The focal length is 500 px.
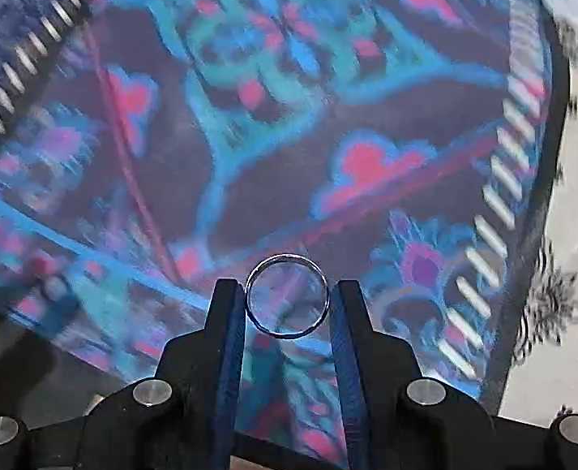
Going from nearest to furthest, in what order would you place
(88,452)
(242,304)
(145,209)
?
(88,452) → (242,304) → (145,209)

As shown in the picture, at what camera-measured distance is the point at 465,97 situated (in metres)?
0.156

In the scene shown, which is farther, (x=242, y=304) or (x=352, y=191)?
(x=352, y=191)

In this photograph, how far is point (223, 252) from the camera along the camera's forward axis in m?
0.158

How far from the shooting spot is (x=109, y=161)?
16.9 centimetres

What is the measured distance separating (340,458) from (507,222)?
8.8cm

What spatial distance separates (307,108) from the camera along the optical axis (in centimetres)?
16.1

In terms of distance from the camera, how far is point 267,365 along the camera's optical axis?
5.78 inches

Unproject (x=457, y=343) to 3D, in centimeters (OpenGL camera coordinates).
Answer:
(5.1, -3.4, -14.6)

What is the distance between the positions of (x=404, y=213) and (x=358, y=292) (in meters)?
0.048

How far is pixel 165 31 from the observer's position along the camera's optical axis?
178 mm

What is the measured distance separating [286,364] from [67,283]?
0.250 feet

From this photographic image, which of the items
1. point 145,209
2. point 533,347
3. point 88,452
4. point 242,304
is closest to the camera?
point 88,452

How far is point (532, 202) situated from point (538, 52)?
0.060 m

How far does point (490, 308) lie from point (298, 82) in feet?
0.318

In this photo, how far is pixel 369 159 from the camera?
0.156 m

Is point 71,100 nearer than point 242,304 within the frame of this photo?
No

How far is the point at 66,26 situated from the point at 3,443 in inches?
7.35

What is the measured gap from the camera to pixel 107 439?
6.9cm

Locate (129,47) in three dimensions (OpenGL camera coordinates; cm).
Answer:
(-6.3, 7.2, -18.0)

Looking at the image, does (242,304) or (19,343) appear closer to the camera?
(242,304)

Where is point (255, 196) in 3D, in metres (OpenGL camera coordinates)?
(-0.011, 0.012, -0.160)

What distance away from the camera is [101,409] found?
2.94 inches
